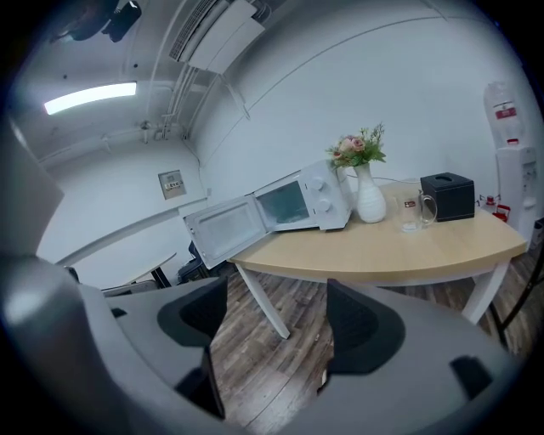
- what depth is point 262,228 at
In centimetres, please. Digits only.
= 71.0
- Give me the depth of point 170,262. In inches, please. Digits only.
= 78.0
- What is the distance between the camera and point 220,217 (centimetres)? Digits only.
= 56.5
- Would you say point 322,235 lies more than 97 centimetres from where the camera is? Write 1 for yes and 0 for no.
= 0
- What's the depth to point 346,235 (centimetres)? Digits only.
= 39.1
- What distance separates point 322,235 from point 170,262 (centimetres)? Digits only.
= 274.9
